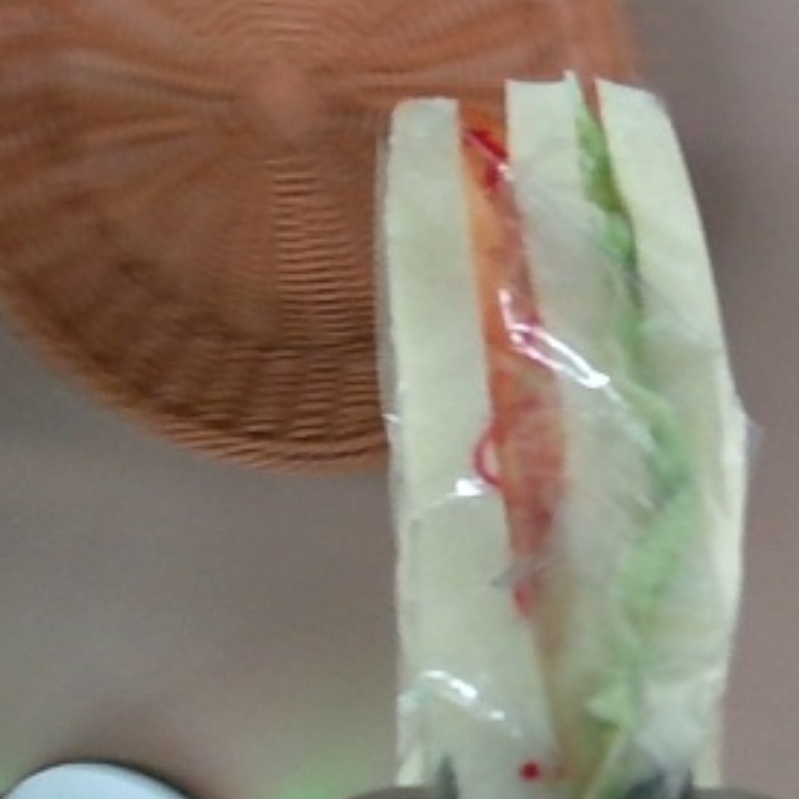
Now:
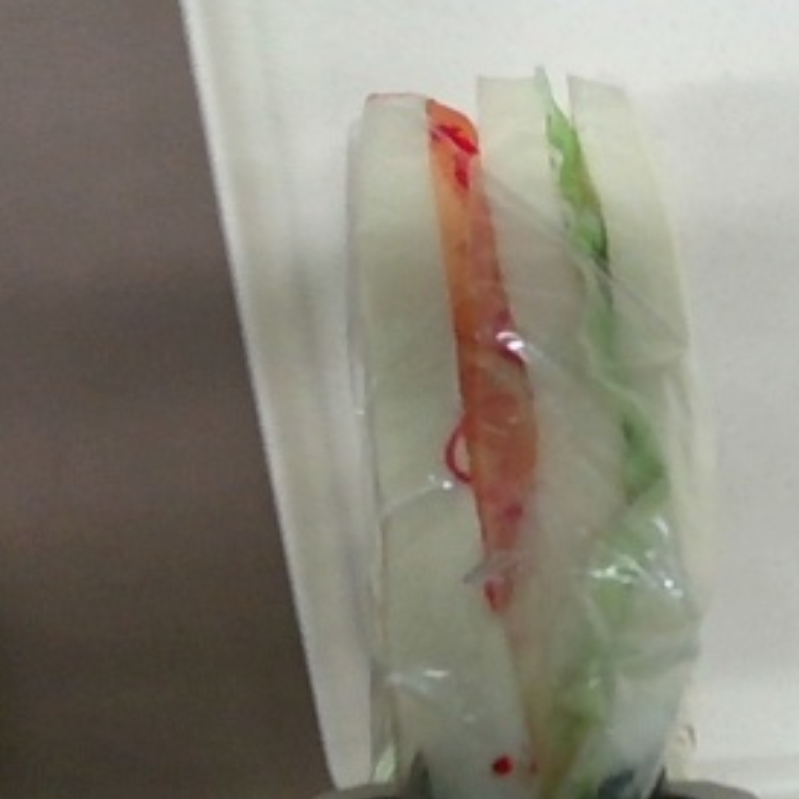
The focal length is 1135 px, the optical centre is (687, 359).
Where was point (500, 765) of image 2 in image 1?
moved
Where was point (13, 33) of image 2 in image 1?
out of view
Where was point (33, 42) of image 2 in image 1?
out of view
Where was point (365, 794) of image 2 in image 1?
on the gripper
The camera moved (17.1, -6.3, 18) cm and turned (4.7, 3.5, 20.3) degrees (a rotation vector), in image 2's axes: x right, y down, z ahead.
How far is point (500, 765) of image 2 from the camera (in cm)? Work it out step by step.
Same point in image 1: it moved, so can't triangulate
Depth by eye: about 11.7 cm
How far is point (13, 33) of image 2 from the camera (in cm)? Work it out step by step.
Same point in image 1: out of view, so can't triangulate
Depth by eye: about 24.8 cm
